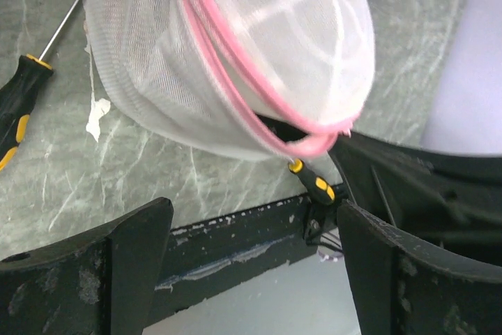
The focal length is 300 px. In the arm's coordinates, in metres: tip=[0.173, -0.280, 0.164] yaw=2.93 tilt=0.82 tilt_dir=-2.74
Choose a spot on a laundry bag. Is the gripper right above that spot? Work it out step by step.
Laundry bag: at (208, 63)
Where the gripper would land: (140, 128)
Gap right in the image: about -0.009 m (as if seen from straight overhead; perspective puts the point's pixel right of the landing spot)
Gap up in the image: about 0.066 m
Image right, in the arm's axes = (cos(yaw), sin(yaw)) = (cos(2.93), sin(2.93)) = (-0.978, 0.210)
Image up, in the arm's axes = (-sin(yaw), cos(yaw)) = (-0.210, -0.978)
Move = gap right * image right + gap up * image up = -0.009 * (-0.978, 0.210) + 0.066 * (-0.210, -0.978) = (-0.005, -0.066) m
Goal = tip + move = (0.173, -0.280) + (-0.005, -0.066) = (0.168, -0.346) m
Distance to move = sqrt((-0.005)^2 + (-0.066)^2) = 0.066 m
Lined up (within 0.02 m)? 0.066 >= 0.02, so no
